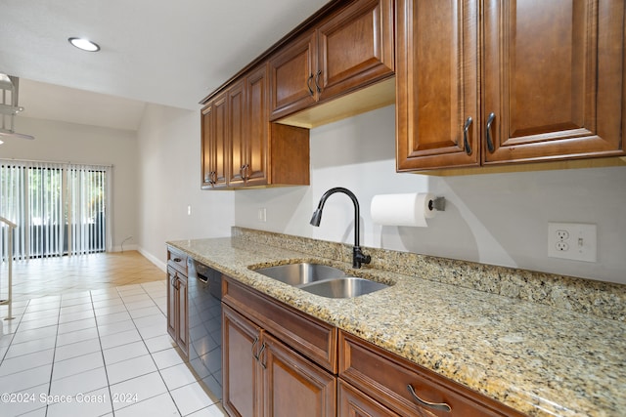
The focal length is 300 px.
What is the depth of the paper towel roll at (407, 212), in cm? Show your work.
Endpoints: (370, 208), (436, 210)
True span: about 29.2 cm
Apparent span = sqrt((436 - 370)^2 + (210 - 208)^2) = 66 px
Depth = focal length * true span / apparent span = 300 * 29.2 / 66 = 132.7 cm
